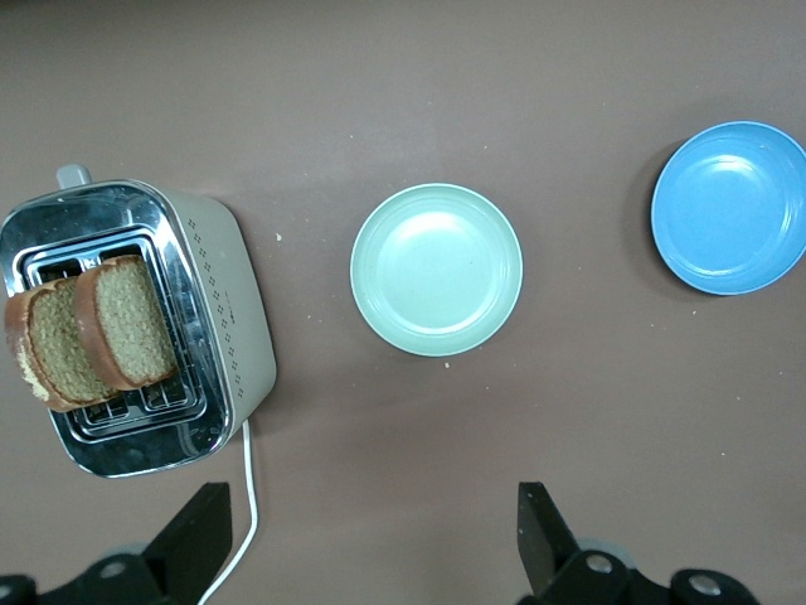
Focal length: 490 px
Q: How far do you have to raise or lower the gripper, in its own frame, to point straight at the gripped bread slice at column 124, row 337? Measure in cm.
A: 2.0 cm up
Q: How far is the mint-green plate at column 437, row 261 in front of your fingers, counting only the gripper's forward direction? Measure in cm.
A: 42.3 cm
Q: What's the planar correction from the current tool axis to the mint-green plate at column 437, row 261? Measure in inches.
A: 1.8 in right; 3.2 in up
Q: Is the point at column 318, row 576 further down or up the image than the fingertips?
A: down
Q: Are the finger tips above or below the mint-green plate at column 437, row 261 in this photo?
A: below
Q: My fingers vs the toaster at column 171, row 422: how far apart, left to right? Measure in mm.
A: 192 mm left
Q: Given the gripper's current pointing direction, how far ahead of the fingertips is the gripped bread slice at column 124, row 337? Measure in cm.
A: 21.7 cm
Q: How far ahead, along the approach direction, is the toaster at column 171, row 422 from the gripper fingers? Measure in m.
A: 0.248 m
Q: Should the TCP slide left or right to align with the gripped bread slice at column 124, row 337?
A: left
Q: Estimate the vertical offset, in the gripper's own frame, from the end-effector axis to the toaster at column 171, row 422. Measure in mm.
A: 59 mm down
